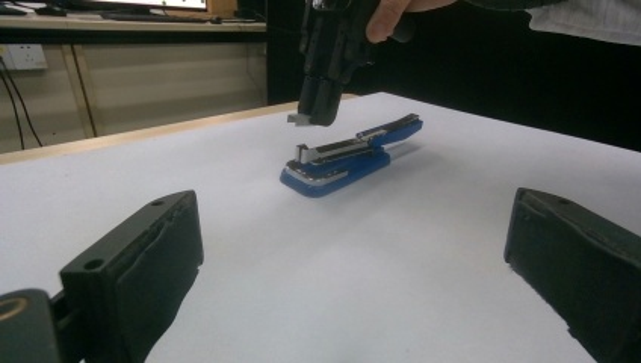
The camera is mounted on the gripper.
Operator: What depth would a depth sensor at the camera report for the stapler located at 351,155?
Robot: It's about 0.349 meters away.
Operator: Which has more distance from the camera: pixel 212,265 or the strip located at 297,118?
Robot: The more distant is the strip located at 297,118.
Operator: So how far away from us is pixel 519,335 in this picture?
Robot: It's 0.185 meters away.
Operator: What distance is pixel 174,20 from the camera at?
Robot: Estimated at 1.420 meters.
Operator: Roughly how far is the stapler located at 351,155 from the strip located at 297,118 in the actual scene?
Robot: Roughly 0.079 meters in a straight line.
Operator: Who's closer to the camera, pixel 466,73 or pixel 233,176?
Robot: Closer: pixel 233,176
Operator: How much distance separates the camera from pixel 73,150?
Robot: Around 0.359 meters.
